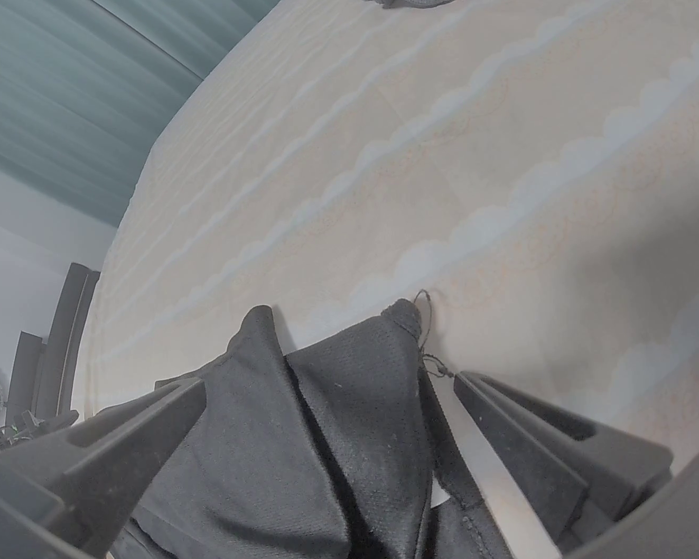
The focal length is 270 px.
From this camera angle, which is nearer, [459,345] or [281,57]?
[459,345]

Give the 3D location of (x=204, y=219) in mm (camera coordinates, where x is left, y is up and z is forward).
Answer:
(161, 64, 274)

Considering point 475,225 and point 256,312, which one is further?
point 256,312

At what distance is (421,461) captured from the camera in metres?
0.091

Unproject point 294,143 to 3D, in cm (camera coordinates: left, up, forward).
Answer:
(4.6, 11.5, 21.1)

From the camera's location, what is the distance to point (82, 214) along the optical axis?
1751 mm

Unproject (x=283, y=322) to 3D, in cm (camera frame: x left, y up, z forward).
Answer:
(3.8, -2.5, 15.6)

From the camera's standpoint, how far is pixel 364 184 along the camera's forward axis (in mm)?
151

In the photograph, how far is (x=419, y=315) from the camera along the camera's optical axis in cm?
11.1

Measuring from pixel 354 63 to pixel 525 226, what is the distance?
211mm

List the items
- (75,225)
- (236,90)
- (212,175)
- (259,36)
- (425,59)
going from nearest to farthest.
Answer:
(425,59), (212,175), (236,90), (259,36), (75,225)

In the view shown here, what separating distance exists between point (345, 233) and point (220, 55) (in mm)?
1514

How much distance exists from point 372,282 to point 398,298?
0.016 m

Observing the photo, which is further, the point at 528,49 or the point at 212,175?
the point at 212,175

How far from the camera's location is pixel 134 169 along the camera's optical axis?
153.5 cm

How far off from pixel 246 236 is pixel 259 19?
1.380 metres

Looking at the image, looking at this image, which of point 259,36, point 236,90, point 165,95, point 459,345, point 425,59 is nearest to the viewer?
point 459,345

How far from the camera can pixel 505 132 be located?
11.1 cm

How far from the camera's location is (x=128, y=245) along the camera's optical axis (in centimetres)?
54.2

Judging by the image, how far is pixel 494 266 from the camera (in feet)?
0.334

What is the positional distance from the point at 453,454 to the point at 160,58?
69.13 inches

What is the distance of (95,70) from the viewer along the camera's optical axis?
2.767 ft

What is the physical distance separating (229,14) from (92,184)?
1741 mm
